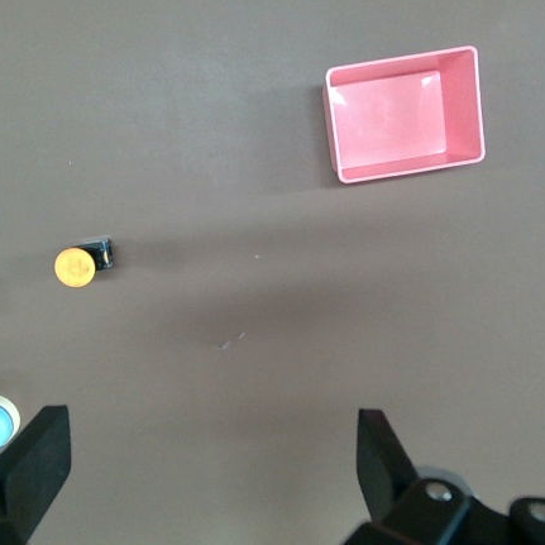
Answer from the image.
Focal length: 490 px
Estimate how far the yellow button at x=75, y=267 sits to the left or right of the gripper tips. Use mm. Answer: left 159 millimetres
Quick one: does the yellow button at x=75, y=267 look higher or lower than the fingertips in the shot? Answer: higher
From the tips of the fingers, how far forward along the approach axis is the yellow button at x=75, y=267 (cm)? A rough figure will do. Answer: 32 centimetres
